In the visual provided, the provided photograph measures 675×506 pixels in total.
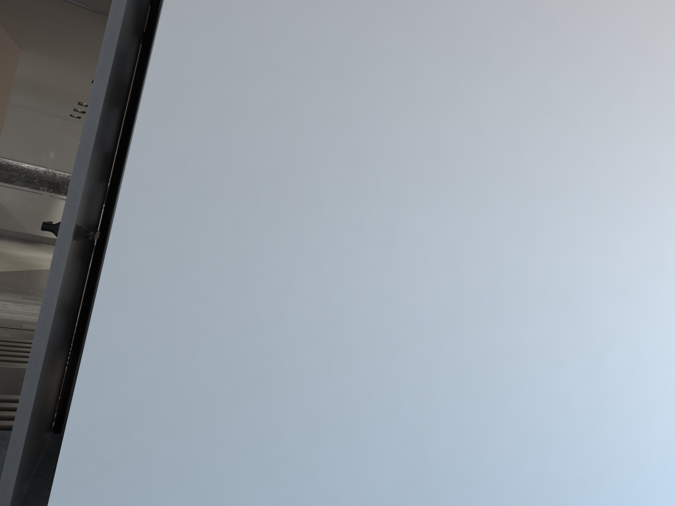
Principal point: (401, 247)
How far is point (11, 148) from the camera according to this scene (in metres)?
11.2

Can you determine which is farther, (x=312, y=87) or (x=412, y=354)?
(x=412, y=354)

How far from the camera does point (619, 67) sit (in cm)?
190

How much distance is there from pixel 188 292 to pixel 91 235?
2.35ft

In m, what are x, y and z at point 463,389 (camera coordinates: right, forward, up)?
(0.18, 1.73, -0.42)

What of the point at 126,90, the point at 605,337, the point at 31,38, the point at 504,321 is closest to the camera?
the point at 504,321

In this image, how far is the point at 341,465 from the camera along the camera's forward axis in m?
1.59

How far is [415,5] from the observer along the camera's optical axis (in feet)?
5.24

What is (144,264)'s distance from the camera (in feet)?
4.45

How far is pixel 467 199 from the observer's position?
5.58 ft

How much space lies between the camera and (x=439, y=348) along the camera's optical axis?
1693 millimetres

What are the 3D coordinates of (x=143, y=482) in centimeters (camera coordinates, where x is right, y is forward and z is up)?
(-62, 138, -56)

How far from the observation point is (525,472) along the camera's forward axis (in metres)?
1.85

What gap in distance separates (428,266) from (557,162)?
551 mm

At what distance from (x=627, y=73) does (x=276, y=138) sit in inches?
47.2

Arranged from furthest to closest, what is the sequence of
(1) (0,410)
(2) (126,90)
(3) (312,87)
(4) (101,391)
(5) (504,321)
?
(1) (0,410) > (2) (126,90) > (5) (504,321) > (3) (312,87) > (4) (101,391)

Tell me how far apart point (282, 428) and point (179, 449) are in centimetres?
25

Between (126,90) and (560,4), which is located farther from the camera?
(126,90)

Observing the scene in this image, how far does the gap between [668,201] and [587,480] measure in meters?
1.00

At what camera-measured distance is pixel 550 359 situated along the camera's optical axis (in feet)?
6.10

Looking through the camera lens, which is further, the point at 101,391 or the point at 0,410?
the point at 0,410

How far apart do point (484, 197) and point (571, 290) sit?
449mm

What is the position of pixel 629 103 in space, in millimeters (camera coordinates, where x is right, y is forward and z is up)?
(759, 1931, 478)
